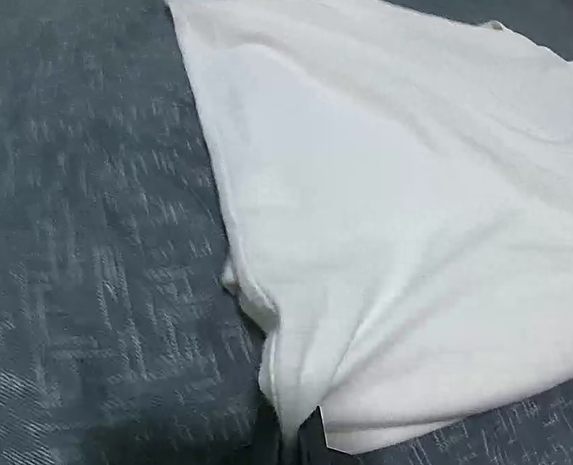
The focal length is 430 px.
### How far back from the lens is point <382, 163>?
About 0.183 m.

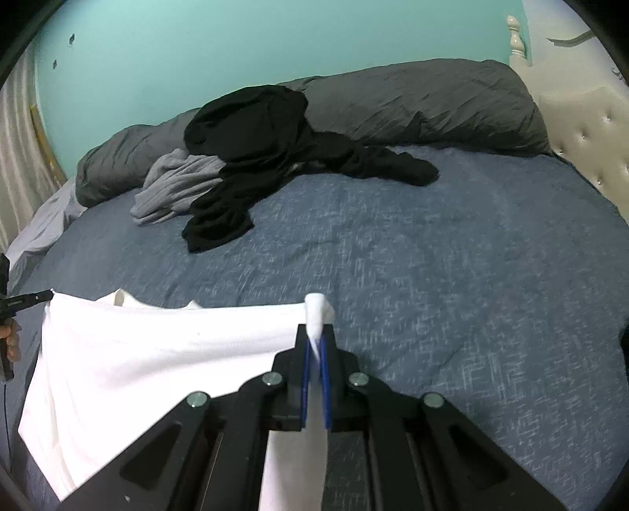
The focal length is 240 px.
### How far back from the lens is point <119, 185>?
About 0.638 m.

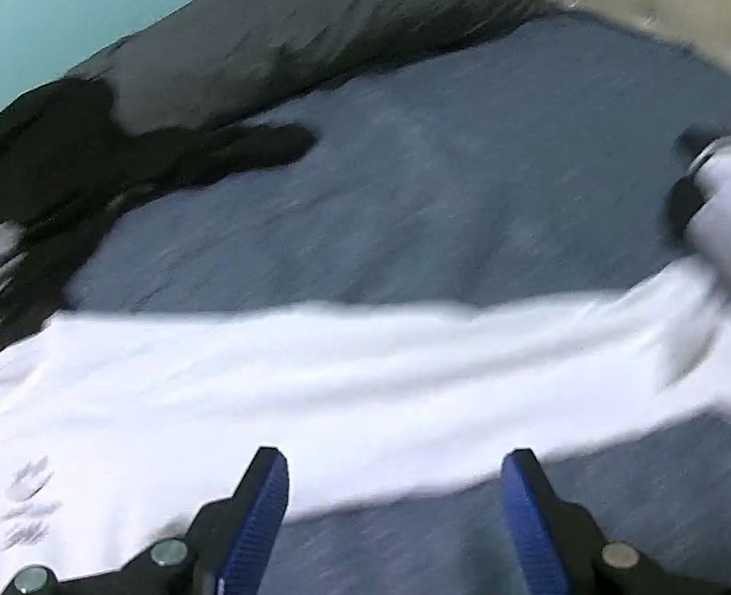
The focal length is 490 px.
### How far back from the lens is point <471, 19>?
About 0.696 m.

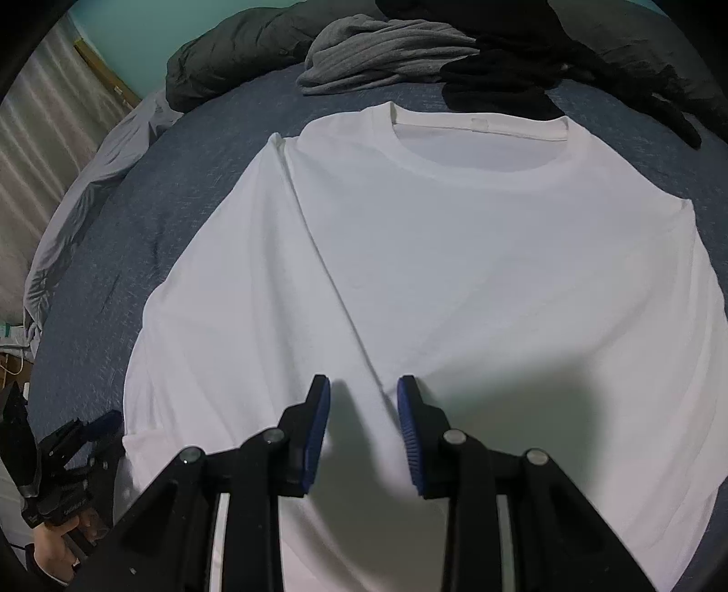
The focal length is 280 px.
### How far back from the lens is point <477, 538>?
About 0.042 m.

